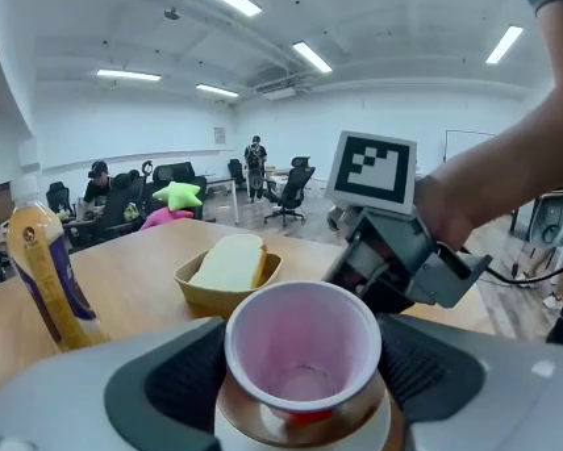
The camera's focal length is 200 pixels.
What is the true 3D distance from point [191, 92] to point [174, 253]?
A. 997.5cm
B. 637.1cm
B.
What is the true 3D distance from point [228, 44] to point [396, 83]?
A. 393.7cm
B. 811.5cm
A.
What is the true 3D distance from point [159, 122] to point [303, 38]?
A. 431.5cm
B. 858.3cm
A.
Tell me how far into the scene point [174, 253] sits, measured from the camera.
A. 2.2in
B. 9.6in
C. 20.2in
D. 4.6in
C.
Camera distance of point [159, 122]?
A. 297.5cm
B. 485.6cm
B.
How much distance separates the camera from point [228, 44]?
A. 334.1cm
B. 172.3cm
A.
